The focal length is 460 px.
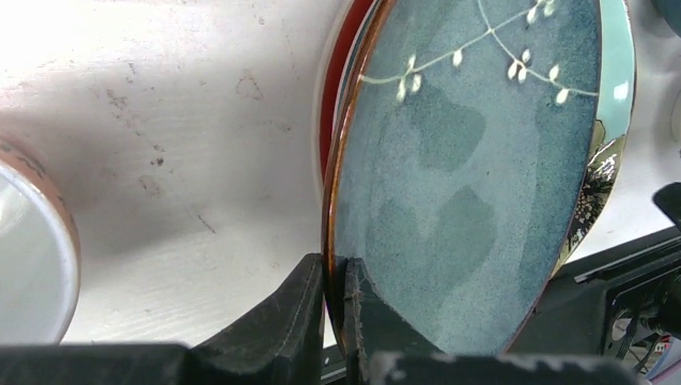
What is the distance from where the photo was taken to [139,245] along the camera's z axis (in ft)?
0.66

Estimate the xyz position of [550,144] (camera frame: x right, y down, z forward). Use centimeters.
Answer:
(10.7, -2.4, 23.4)

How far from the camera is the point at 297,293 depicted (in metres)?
0.10

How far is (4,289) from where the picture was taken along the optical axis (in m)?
0.18

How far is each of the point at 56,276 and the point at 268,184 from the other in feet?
0.40

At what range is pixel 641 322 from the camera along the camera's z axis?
436 mm

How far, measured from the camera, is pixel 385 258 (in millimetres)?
171

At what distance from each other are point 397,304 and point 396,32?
0.10m

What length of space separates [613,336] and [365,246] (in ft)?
1.22

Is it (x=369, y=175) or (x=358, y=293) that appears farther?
(x=369, y=175)

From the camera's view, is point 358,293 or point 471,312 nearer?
point 358,293

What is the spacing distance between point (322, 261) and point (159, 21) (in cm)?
11.9

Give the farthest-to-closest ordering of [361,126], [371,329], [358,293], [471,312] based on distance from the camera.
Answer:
[471,312]
[361,126]
[358,293]
[371,329]

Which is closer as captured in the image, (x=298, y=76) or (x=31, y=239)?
(x=31, y=239)

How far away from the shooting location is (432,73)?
169 millimetres

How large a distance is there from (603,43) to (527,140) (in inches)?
2.60

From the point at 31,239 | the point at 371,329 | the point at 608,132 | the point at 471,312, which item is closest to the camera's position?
the point at 371,329

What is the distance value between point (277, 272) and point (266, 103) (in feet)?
0.28

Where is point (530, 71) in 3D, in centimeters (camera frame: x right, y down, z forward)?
(8.7, -5.5, 21.0)

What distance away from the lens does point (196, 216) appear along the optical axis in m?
0.21

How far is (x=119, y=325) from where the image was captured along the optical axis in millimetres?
204

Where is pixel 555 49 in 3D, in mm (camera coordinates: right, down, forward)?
(100, -66, 214)

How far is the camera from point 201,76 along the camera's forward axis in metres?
0.20
